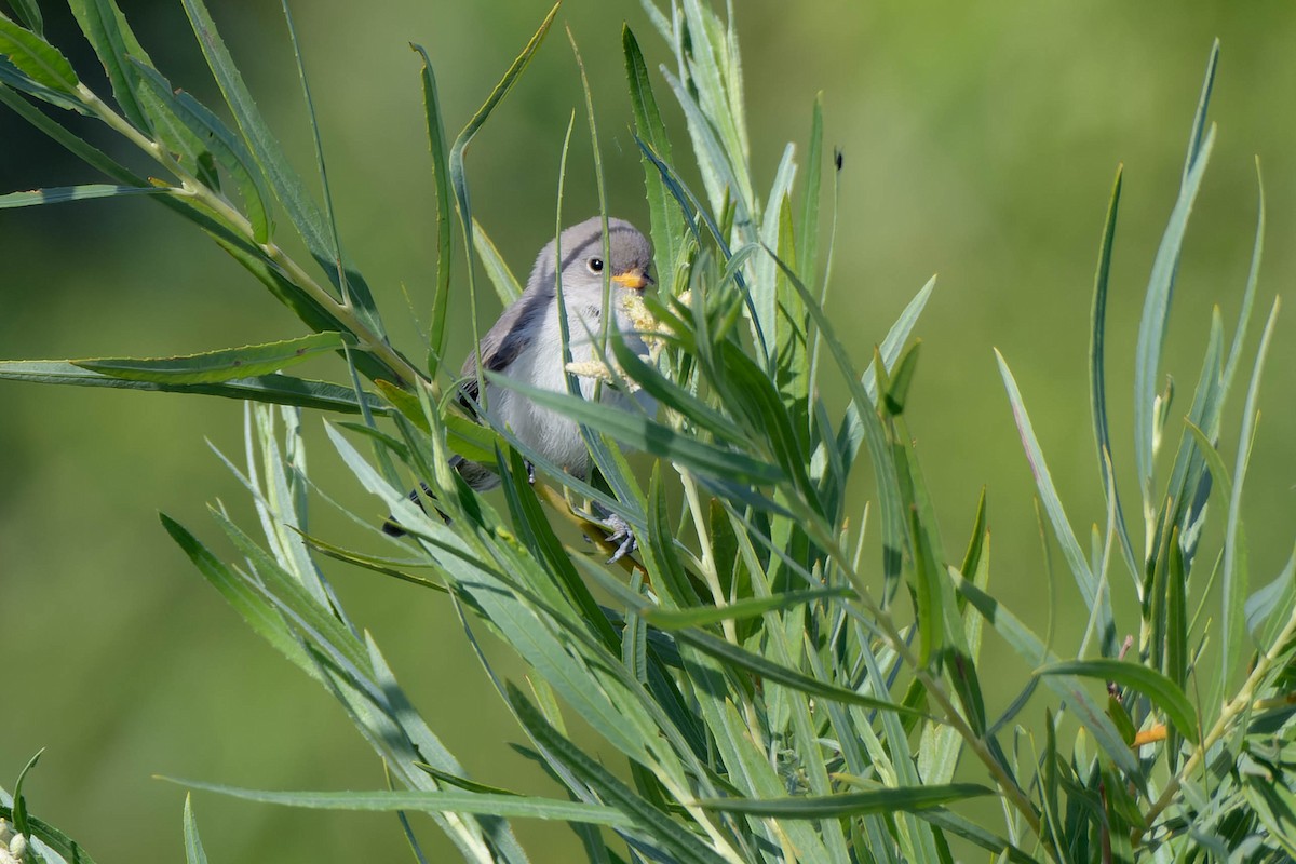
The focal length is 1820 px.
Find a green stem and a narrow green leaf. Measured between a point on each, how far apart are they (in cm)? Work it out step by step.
Green stem: pixel (266, 247), depth ≈ 42.2 cm
Narrow green leaf: pixel (429, 805), depth ≈ 40.6 cm
Gap in the image plane ≈ 13.2 cm
Depth gap = 42.2 − 40.6 = 1.6 cm
Distance = √(gap in the image plane² + depth gap²) = √(13.2² + 1.6²) = 13.3 cm
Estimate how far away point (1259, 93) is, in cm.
61.4
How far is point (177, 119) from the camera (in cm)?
41.7
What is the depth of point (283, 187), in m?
0.426
